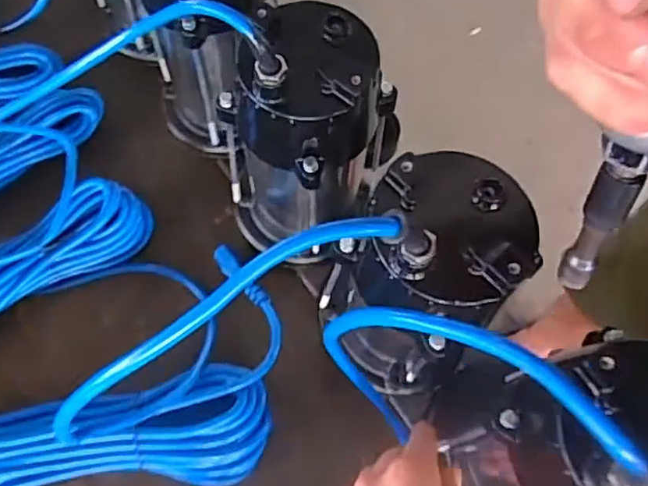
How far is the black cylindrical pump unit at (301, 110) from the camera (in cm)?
45.0
